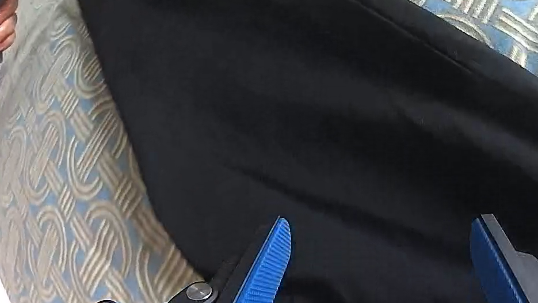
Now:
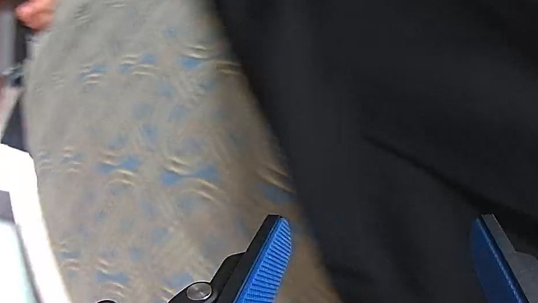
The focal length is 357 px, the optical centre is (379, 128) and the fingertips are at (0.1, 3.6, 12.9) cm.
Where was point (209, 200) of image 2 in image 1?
[109, 219]
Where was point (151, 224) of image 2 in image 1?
[72, 249]
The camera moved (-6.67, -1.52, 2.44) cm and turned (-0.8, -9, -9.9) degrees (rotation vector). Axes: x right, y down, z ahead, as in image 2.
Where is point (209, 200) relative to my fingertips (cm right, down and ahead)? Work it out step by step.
In image 1: (109, 219)
Lens distortion: too large to triangulate
Depth by eye ≈ 20.6 cm
Right of the camera ≈ -10.9 cm
Down from the camera ≈ 4.6 cm
Offset = (right, down, depth) - fingertips = (-10.9, 4.6, 20.6) - (0.1, 3.6, 12.9) = (-11.0, 1.0, 7.7) cm
Between the fingers? no
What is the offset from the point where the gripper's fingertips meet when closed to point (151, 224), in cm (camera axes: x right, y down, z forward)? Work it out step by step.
In image 1: (72, 249)
Lens distortion: too large to triangulate
Depth by eye ≈ 20.8 cm
Right of the camera ≈ -16.2 cm
Down from the camera ≈ 6.8 cm
Offset = (right, down, depth) - fingertips = (-16.2, 6.8, 20.8) - (0.1, 3.6, 12.9) = (-16.3, 3.2, 7.9) cm
Between the fingers? no
